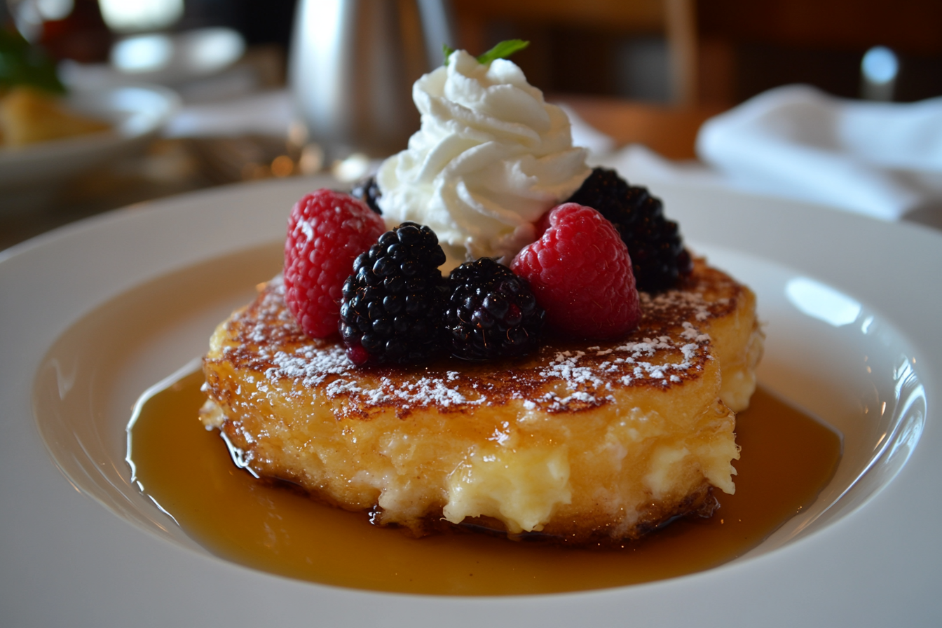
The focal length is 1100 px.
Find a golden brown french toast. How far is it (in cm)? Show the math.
Pixel: (499, 418)
Edges: (205, 422), (744, 406)
Size in pixels = sqrt((744 - 205)^2 + (422 - 406)^2) = 539 px
Real size ≈ 9.3 cm
Depth = focal length * real size / size in pixels = 1100 * 9.3 / 539 = 19.0 cm
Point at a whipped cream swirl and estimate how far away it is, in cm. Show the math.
Pixel: (481, 159)
Edges: (443, 268), (522, 73)
Size in pixels = sqrt((522 - 443)^2 + (268 - 73)^2) = 210 px
Real size ≈ 4.1 cm
Depth = focal length * real size / size in pixels = 1100 * 4.1 / 210 = 21.5 cm
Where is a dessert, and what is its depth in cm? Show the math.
Pixel: (521, 394)
Edges: (219, 329), (758, 352)
Size in pixels = sqrt((758 - 219)^2 + (352 - 329)^2) = 539 px
Real size ≈ 9.5 cm
Depth = focal length * real size / size in pixels = 1100 * 9.5 / 539 = 19.4 cm
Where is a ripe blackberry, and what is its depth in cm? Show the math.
Pixel: (394, 299)
Edges: (377, 362), (416, 224)
Size in pixels = sqrt((416 - 377)^2 + (362 - 224)^2) = 143 px
Real size ≈ 2.5 cm
Depth = focal length * real size / size in pixels = 1100 * 2.5 / 143 = 19.2 cm
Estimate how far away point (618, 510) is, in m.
0.185
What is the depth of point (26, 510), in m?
0.167
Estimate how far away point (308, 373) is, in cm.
19.7
